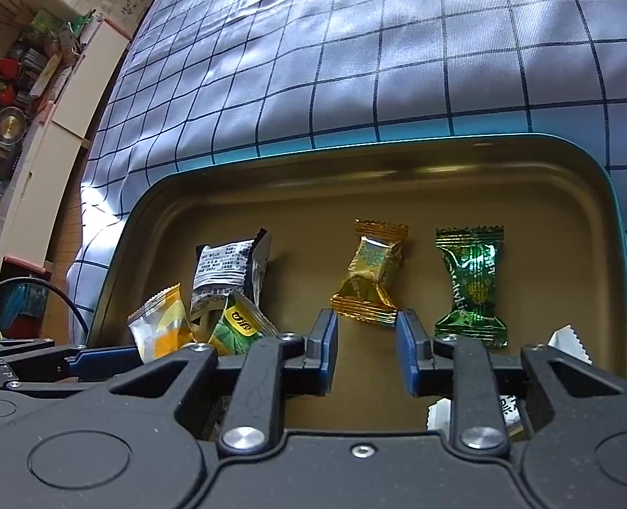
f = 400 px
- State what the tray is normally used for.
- Holding or carrying items
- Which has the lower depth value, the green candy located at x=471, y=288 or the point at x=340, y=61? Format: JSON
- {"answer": "green candy located at x=471, y=288"}
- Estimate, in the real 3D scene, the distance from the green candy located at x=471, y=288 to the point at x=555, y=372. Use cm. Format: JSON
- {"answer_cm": 10.1}
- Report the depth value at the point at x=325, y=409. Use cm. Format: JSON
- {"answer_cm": 20.4}
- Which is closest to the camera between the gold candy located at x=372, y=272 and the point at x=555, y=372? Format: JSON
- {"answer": "point at x=555, y=372"}
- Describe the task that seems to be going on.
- Picking up or sorting wrapped candies
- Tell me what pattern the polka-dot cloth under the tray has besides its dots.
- The cloth has no polka dots; it has a grid pattern of dark lines.
